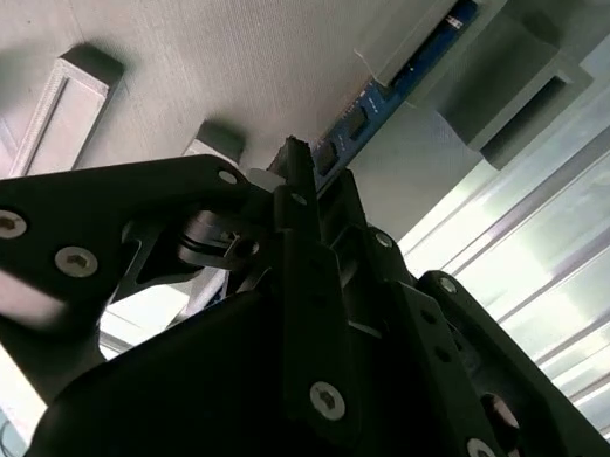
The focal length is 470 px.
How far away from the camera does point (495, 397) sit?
10.4 cm

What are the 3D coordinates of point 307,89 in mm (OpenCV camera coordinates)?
(1, -46, 151)

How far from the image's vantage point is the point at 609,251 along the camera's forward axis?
203 millimetres

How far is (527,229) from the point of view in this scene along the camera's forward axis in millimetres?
195

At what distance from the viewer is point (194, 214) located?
0.344 feet

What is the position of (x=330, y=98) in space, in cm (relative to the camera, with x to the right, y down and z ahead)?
(0.8, -4.3, 15.4)

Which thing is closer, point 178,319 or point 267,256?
point 267,256

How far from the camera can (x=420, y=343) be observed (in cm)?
8.9

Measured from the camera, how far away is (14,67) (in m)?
0.142

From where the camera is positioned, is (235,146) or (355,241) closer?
(355,241)

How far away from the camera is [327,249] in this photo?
0.341 feet

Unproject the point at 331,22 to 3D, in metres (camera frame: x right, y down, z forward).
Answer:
(0.008, -0.063, 0.140)

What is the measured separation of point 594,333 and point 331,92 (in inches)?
7.09

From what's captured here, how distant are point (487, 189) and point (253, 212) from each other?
0.108 metres

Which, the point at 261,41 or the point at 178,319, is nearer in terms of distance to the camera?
the point at 261,41

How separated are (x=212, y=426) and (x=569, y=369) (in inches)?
9.46

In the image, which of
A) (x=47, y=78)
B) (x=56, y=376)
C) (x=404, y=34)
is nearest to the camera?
(x=56, y=376)

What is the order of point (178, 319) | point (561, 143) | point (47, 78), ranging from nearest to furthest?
point (47, 78)
point (561, 143)
point (178, 319)

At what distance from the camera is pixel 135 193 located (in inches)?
3.68

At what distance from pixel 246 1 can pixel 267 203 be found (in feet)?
0.208

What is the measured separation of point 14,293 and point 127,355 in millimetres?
20

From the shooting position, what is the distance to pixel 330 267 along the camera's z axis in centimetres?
9.9

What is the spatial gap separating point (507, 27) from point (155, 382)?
0.463 feet
